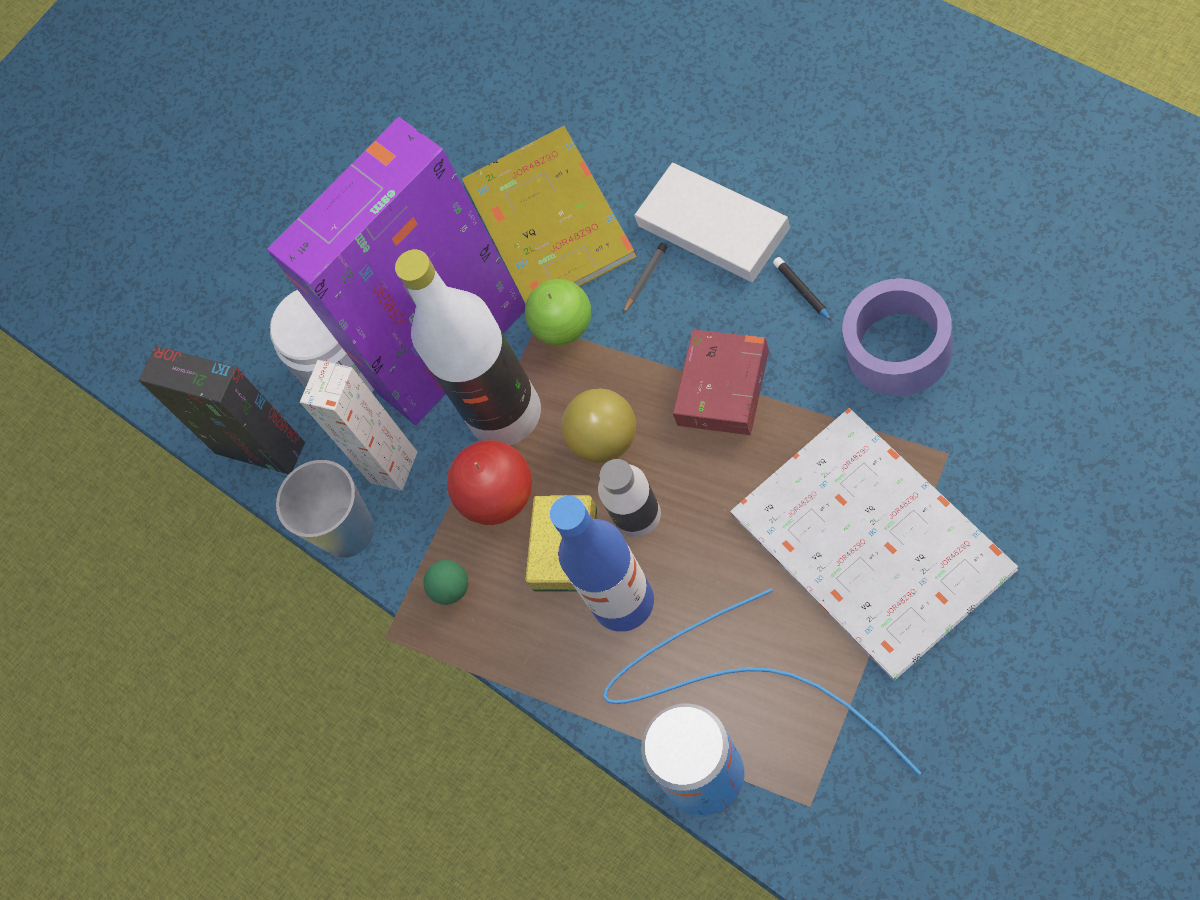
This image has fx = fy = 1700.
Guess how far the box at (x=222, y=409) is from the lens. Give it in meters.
1.60
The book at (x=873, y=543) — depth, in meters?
1.57
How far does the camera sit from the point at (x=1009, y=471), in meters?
1.58
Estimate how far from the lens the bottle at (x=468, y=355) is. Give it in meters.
1.53
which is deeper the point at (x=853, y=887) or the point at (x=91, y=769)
point at (x=91, y=769)
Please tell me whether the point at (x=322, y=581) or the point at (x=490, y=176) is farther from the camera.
point at (x=322, y=581)
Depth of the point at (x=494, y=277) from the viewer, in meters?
1.67
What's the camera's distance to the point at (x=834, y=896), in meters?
1.46
